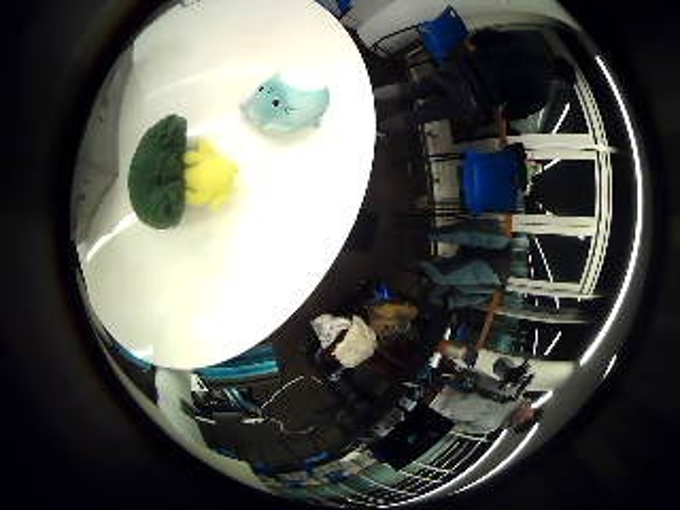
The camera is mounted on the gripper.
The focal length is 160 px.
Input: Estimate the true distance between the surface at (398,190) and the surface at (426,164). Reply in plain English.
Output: Estimated: 734 mm.
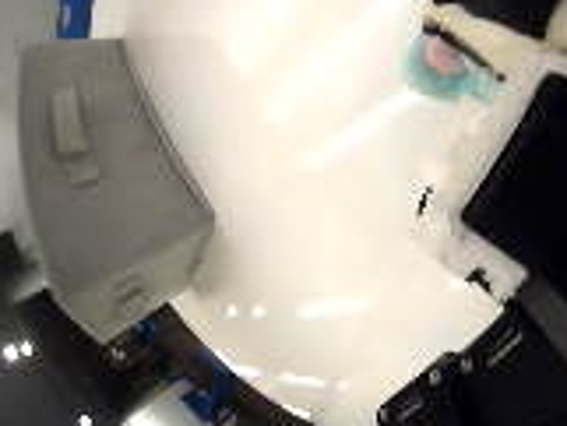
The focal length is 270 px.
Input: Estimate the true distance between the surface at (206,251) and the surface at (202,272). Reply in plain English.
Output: Estimated: 56 mm.
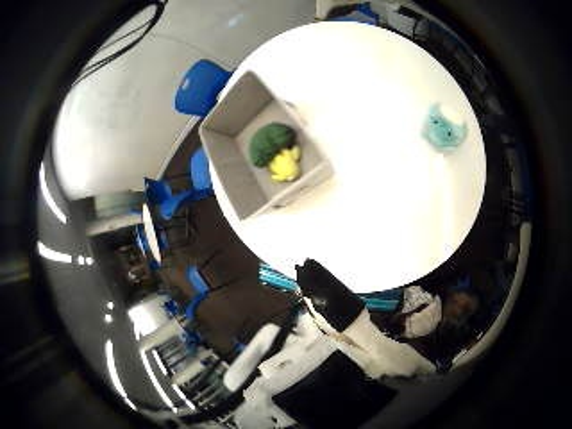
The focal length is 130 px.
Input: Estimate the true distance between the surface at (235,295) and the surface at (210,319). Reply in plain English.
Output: Estimated: 2301 mm.
